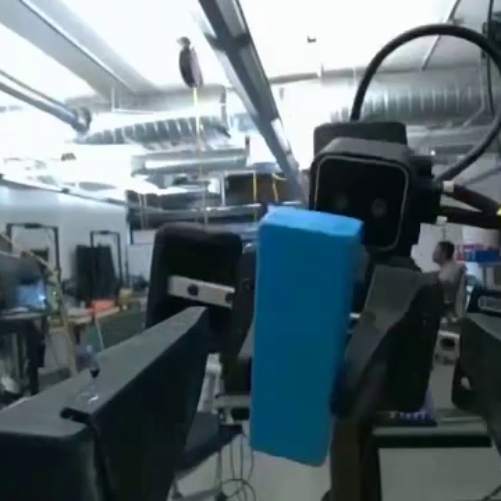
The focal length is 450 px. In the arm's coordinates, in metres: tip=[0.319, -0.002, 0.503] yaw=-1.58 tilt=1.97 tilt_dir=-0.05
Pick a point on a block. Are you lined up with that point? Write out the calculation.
Block: pixel (305, 334)
Going straight down, the gripper lands at: (343, 333)
Gap right in the picture ~ -0.009 m
Gap up in the picture ~ 0.009 m
Picture right, in the arm's axes = (cos(yaw), sin(yaw)) = (cos(-1.58), sin(-1.58)) = (-0.009, -1.000)
Picture up, in the arm's axes = (-sin(yaw), cos(yaw)) = (1.000, -0.009)
Move = gap right * picture right + gap up * picture up = -0.009 * (-0.009, -1.000) + 0.009 * (1.000, -0.009) = (0.009, 0.009) m
Goal = tip + move = (0.319, -0.002) + (0.009, 0.009) = (0.328, 0.007) m
Distance to move = sqrt(0.009**2 + 0.009**2) = 0.013 m
Lined up (within 0.02 m)? 0.013 < 0.02, so yes
